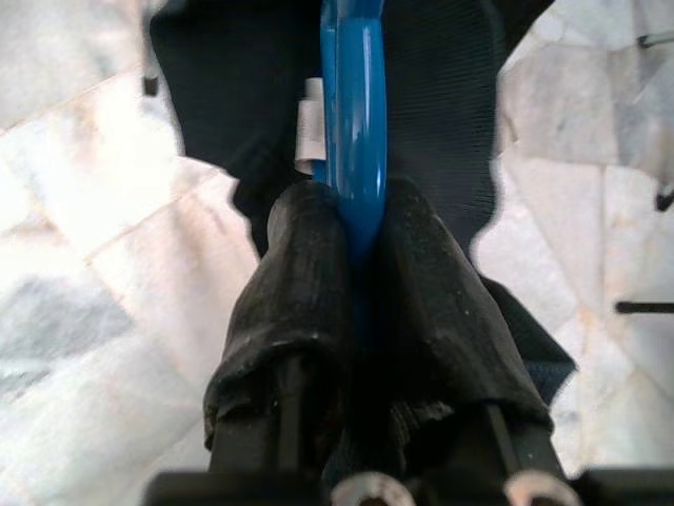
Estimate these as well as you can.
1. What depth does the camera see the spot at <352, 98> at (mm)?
71 mm
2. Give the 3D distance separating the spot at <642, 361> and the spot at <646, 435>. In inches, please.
5.2 in
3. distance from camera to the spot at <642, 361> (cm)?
80.9 cm
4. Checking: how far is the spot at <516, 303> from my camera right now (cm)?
11.9 cm
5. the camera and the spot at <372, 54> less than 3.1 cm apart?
no
